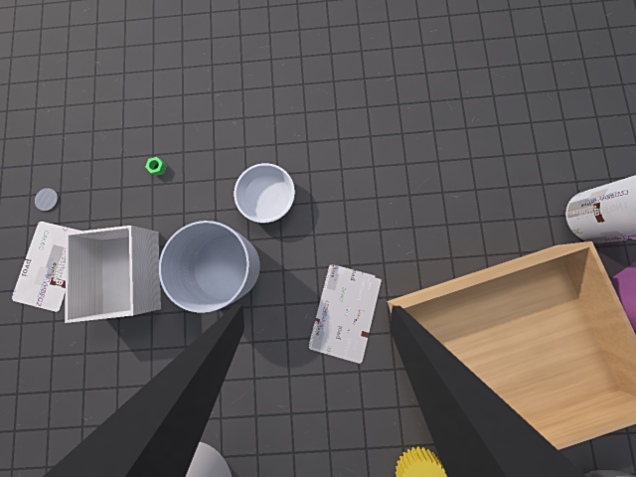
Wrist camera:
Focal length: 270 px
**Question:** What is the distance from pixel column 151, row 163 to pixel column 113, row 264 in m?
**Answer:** 0.114

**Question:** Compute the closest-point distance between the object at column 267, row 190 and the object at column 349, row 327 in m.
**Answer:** 0.069

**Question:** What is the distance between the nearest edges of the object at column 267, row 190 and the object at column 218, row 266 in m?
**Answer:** 0.017

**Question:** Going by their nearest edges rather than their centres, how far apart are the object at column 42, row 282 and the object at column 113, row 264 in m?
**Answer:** 0.020

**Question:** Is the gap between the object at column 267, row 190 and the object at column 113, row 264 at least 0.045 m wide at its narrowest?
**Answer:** yes

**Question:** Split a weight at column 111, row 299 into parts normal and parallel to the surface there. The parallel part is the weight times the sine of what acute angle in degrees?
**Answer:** 0

